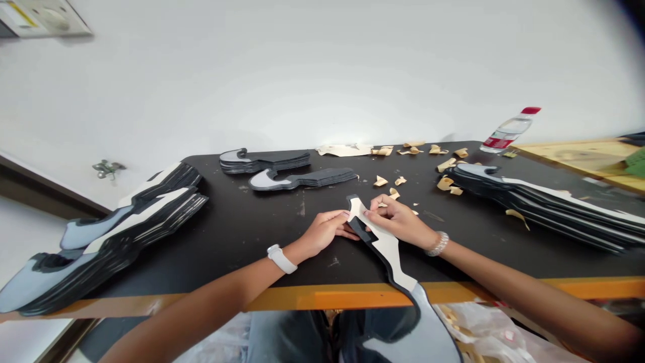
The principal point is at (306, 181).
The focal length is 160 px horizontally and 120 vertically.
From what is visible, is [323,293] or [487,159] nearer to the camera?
[323,293]

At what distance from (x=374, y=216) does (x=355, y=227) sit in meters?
0.044

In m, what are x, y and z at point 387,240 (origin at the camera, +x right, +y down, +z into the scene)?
(0.129, 0.125, 0.257)

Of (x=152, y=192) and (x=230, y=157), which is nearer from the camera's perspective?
(x=152, y=192)

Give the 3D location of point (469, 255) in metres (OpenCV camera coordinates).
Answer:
(0.221, 0.132, 0.218)

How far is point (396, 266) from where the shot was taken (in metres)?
0.240

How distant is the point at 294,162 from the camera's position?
0.537 meters

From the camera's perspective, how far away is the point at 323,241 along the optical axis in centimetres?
25.1

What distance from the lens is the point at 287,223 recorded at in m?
0.347

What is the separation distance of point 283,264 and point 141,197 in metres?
0.373

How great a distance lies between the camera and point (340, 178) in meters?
0.467

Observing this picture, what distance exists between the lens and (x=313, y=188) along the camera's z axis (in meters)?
0.446

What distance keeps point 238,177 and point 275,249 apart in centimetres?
37.3

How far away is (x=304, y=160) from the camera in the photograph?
0.547 meters

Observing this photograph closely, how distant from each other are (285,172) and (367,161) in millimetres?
296

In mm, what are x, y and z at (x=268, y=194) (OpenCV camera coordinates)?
(-103, 47, 437)

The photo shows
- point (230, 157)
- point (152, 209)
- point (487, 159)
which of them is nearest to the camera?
point (152, 209)

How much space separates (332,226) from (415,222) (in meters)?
0.132

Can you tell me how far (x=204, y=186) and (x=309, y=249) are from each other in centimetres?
45.4

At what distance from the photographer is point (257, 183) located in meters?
0.437

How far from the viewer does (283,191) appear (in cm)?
44.3

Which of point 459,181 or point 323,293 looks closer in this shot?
point 323,293

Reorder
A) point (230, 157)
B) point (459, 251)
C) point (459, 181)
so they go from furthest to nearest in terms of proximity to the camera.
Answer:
point (230, 157) > point (459, 181) > point (459, 251)
